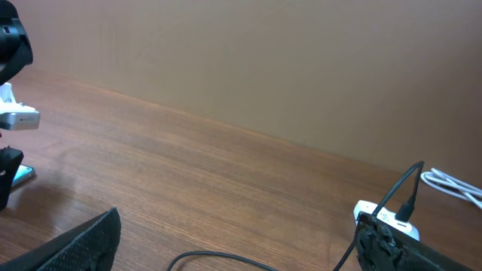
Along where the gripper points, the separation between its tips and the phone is 21.2 centimetres.
